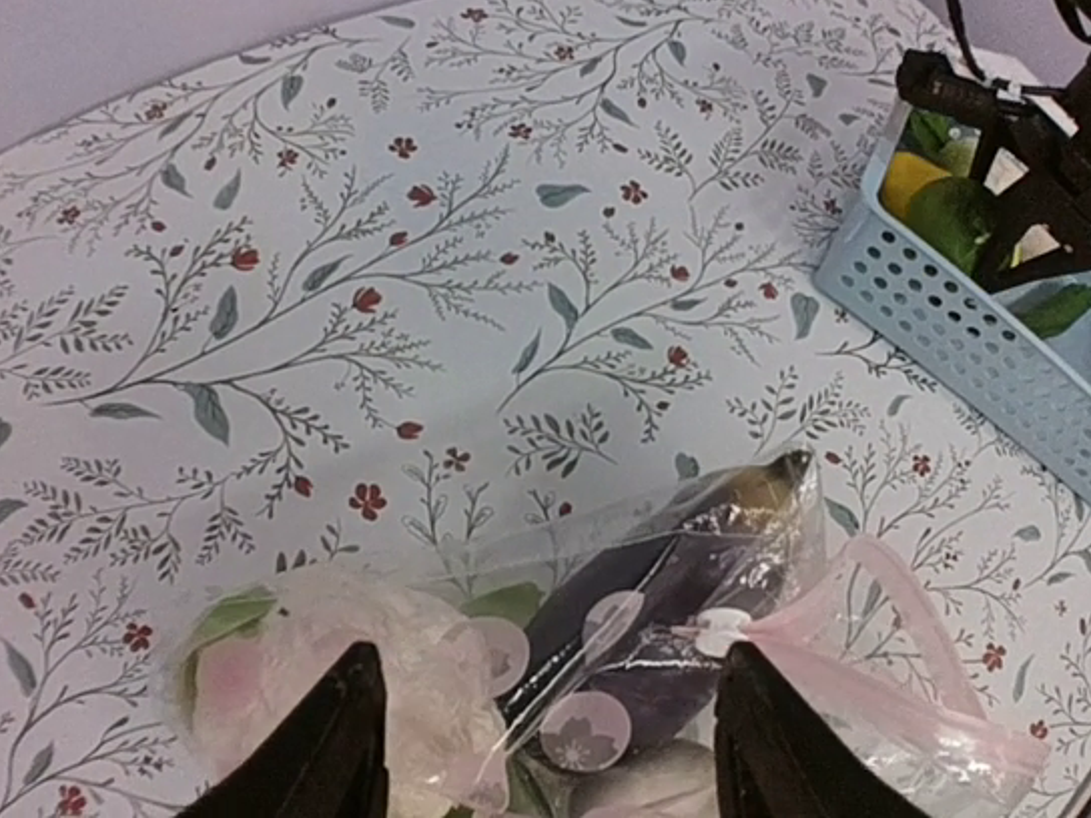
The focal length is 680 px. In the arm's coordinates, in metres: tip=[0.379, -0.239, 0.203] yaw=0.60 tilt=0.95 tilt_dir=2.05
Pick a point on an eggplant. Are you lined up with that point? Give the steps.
Eggplant: pixel (680, 588)
Spot straight below the gripper: (494, 677)
Error right in the picture ≈ 0.056 m
Error up in the picture ≈ 0.026 m
Picture right, in the arm's axes = (cos(yaw), sin(yaw)) = (cos(0.60), sin(0.60)) = (0.825, 0.565)
Picture up, in the arm's axes = (-sin(yaw), cos(yaw)) = (-0.565, 0.825)
Move = error right * picture right + error up * picture up = 0.056 * (0.825, 0.565) + 0.026 * (-0.565, 0.825) = (0.032, 0.053) m
Goal = tip + move = (0.379, -0.239) + (0.032, 0.053) = (0.411, -0.186) m
Length of the move = sqrt(0.032^2 + 0.053^2) = 0.062 m
Lined up (within 0.02 m)? 0.062 >= 0.02, so no
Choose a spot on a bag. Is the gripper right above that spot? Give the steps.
Bag: pixel (799, 518)
Spot straight below the gripper: (494, 677)
Error right in the picture ≈ 0.099 m
Error up in the picture ≈ 0.049 m
Picture right, in the arm's axes = (cos(yaw), sin(yaw)) = (cos(0.60), sin(0.60)) = (0.825, 0.565)
Picture up, in the arm's axes = (-sin(yaw), cos(yaw)) = (-0.565, 0.825)
Move = error right * picture right + error up * picture up = 0.099 * (0.825, 0.565) + 0.049 * (-0.565, 0.825) = (0.054, 0.096) m
Goal = tip + move = (0.379, -0.239) + (0.054, 0.096) = (0.433, -0.143) m
Length of the move = sqrt(0.054^2 + 0.096^2) = 0.110 m
Lined up (within 0.02 m)? 0.110 >= 0.02, so no
